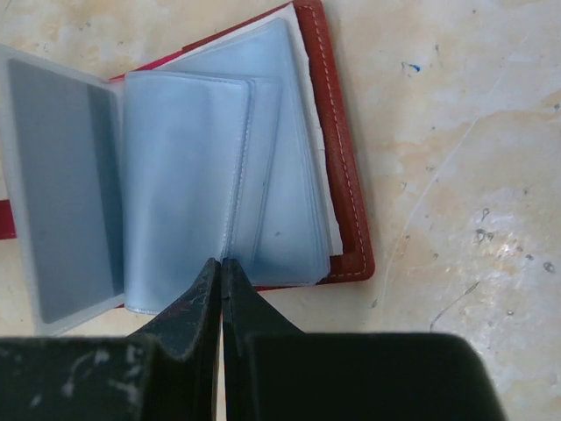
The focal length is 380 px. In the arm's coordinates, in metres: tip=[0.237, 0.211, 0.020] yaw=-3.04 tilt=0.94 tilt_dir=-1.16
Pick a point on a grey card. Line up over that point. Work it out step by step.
Grey card: at (51, 194)
Where the gripper would land: (233, 262)
Gap right in the image ≈ -0.046 m
Gap up in the image ≈ 0.026 m
Image right, in the arm's axes = (cos(yaw), sin(yaw)) = (cos(-3.04), sin(-3.04)) = (-0.995, -0.101)
Image up, in the arm's axes = (-sin(yaw), cos(yaw)) = (0.101, -0.995)
Move = gap right × image right + gap up × image up = -0.046 × (-0.995, -0.101) + 0.026 × (0.101, -0.995) = (0.048, -0.021) m
New position = tip + move = (0.237, 0.211) + (0.048, -0.021) = (0.285, 0.190) m
Length of the move = √(0.048² + (-0.021)²) = 0.052 m
Lined up to begin with (within 0.02 m)? 0.052 ≥ 0.02, so no
